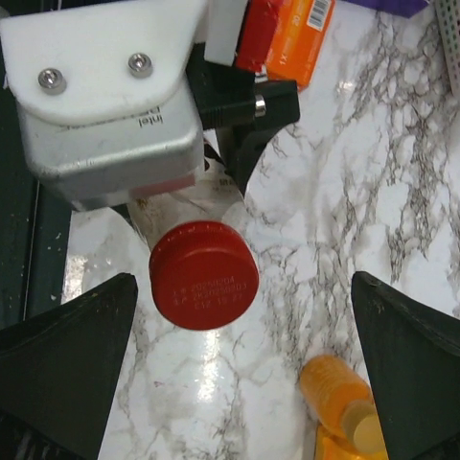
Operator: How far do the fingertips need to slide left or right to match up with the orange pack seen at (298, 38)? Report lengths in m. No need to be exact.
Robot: 0.05 m to the right.
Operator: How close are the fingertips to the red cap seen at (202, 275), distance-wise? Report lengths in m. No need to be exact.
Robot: 0.02 m.
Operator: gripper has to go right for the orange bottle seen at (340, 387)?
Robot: Yes.
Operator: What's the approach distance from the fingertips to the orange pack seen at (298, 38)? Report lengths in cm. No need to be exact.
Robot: 33 cm.
